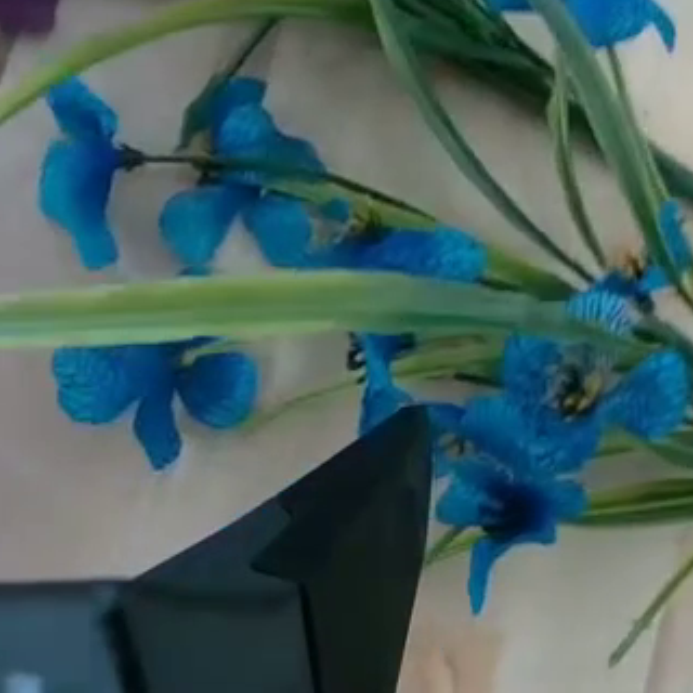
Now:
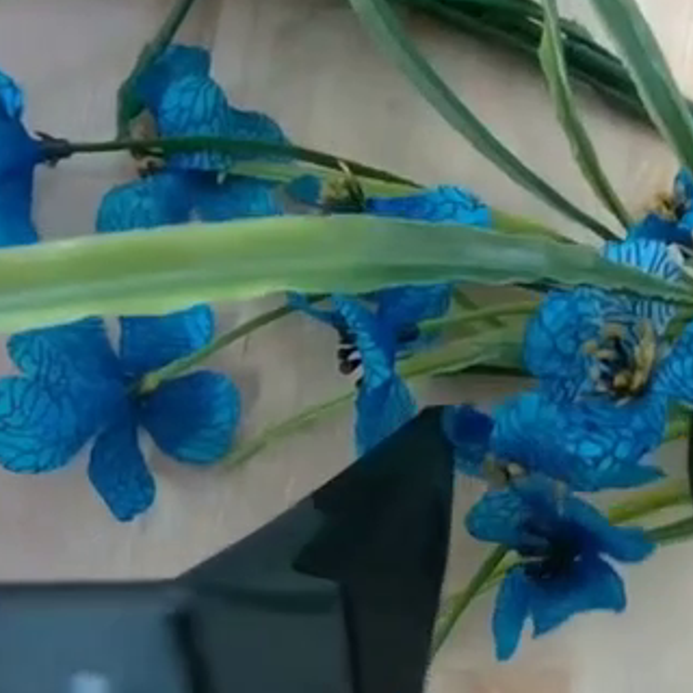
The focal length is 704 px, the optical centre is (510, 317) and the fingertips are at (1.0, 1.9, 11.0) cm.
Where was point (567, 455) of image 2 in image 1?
[517, 448]
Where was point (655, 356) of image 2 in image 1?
[601, 386]
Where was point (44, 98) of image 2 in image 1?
[127, 111]
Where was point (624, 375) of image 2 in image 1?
[574, 398]
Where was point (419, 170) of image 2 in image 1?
[430, 194]
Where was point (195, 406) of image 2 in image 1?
[222, 380]
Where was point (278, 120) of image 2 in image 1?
[315, 143]
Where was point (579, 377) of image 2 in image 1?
[540, 391]
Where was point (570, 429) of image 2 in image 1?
[525, 430]
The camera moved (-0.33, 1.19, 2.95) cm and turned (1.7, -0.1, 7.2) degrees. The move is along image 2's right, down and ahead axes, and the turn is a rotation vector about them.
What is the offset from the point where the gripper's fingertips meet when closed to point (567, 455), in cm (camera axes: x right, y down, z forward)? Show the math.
In image 1: (517, 448)
Lens distortion: small
With the camera's turn undone = (517, 448) rotated by (-1.7, 0.1, -7.2) degrees = (536, 468)
Parallax in x = 536 − 567 = -31 px
Pixels from centre = 536 − 510 = 26 px
Depth = (focal length × move right − pixels from centre × move ahead) / parallax = (704 × (-0.33) − 26 × 2.95) / (-31) = (-232.32 − 76.7) / (-31) = -309.02 / (-31) = 10.0 cm
Right of the camera = (x − centre x) × depth / focal length = (567 − 510) × 10.0 / 704 = 0.8 cm
Down from the camera = (y − centre y) × depth / focal length = (455 − 317) × 10.0 / 704 = 2.0 cm
Offset = (right, down, depth) − fingertips = (0.8, 2.0, 10.0) − (1.0, 1.9, 11.0) = (-0.2, 0.1, -1.0) cm
Between the fingers? yes
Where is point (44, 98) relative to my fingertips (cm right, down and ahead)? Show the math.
In image 1: (127, 111)
Lens distortion: small
With the camera's turn undone = (127, 111) rotated by (-1.7, 0.1, -7.2) degrees = (110, 183)
Parallax in y = 183 − 98 = 85 px
Pixels from centre = 183 − 317 = -134 px
Depth = (focal length × move down − pixels from centre × move ahead) / parallax = (704 × 1.19 − (-134) × 2.95) / 85 = (837.76 − (-395.3)) / 85 = 1233.06 / 85 = 14.5 cm
Right of the camera = (x − centre x) × depth / focal length = (44 − 510) × 14.5 / 704 = -9.6 cm
Down from the camera = (y − centre y) × depth / focal length = (98 − 317) × 14.5 / 704 = -4.5 cm
Offset = (right, down, depth) − fingertips = (-9.6, -4.5, 14.5) − (1.0, 1.9, 11.0) = (-10.6, -6.4, 3.5) cm
Between the fingers? no
